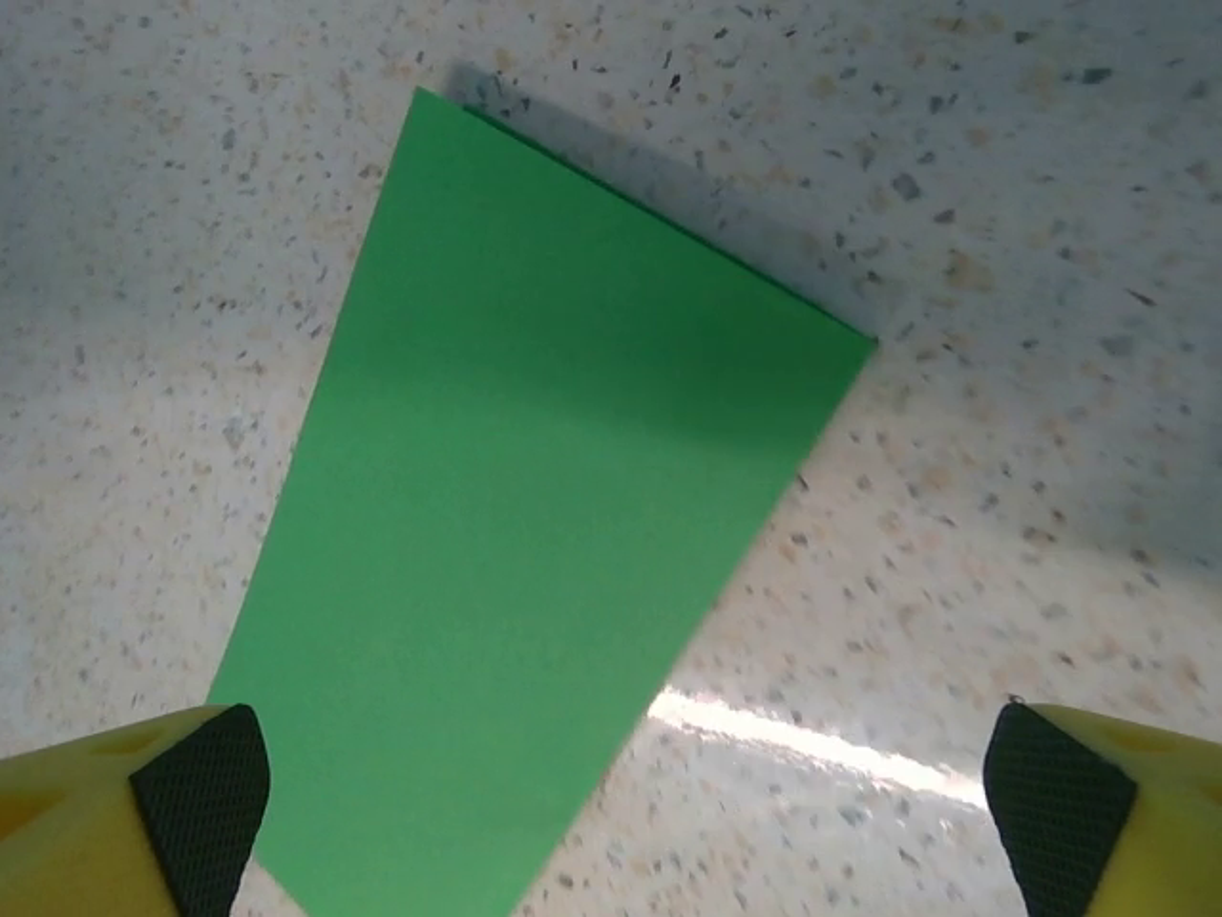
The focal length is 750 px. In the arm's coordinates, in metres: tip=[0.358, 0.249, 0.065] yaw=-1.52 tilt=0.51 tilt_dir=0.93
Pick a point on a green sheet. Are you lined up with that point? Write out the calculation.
Green sheet: pixel (566, 409)
Where the gripper would land: (739, 607)
Error right in the image ≈ -0.035 m
Error up in the image ≈ 0.038 m
Image right, in the arm's axes = (cos(yaw), sin(yaw)) = (cos(-1.52), sin(-1.52)) = (0.051, -0.999)
Image up, in the arm's axes = (-sin(yaw), cos(yaw)) = (0.999, 0.051)
Move = error right * image right + error up * image up = -0.035 * (0.051, -0.999) + 0.038 * (0.999, 0.051) = (0.036, 0.037) m
Target = tip + move = (0.358, 0.249) + (0.036, 0.037) = (0.394, 0.286) m
Length of the move = sqrt(0.036^2 + 0.037^2) = 0.052 m
Lined up (within 0.02 m)? 0.052 >= 0.02, so no
